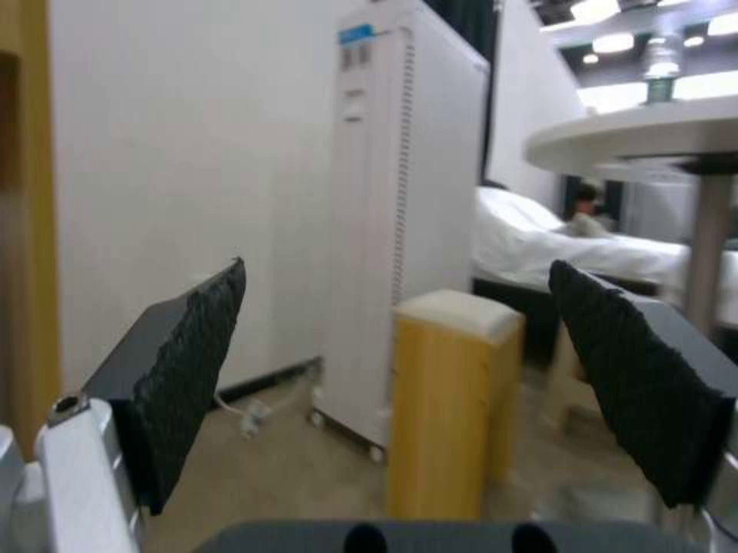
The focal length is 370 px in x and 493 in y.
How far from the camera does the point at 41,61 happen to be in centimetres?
40.7

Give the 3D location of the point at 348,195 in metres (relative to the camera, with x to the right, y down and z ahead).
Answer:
(-0.068, -0.192, 1.162)

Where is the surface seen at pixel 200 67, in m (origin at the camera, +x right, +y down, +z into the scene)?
(-0.567, -0.527, 1.234)

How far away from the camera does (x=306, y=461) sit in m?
1.160

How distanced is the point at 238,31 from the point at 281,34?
0.616 feet

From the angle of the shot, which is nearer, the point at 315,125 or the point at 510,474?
the point at 510,474

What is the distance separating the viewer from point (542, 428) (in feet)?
4.766

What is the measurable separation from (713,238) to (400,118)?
28.70 inches

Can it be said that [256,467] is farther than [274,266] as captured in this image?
No

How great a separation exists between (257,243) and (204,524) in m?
0.796

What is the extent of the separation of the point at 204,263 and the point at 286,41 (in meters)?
0.729

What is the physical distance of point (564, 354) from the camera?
4.816 feet

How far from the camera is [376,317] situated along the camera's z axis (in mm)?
1134

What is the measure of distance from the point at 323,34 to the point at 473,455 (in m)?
1.404

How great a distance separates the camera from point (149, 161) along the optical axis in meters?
1.149

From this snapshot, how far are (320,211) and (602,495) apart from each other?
131.5 centimetres

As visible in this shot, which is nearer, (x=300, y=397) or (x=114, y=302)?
(x=114, y=302)

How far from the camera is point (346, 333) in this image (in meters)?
1.222

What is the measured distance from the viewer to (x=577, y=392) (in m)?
1.406

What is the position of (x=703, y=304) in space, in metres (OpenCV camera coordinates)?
(0.709, 0.043, 0.789)

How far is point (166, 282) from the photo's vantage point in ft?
4.042
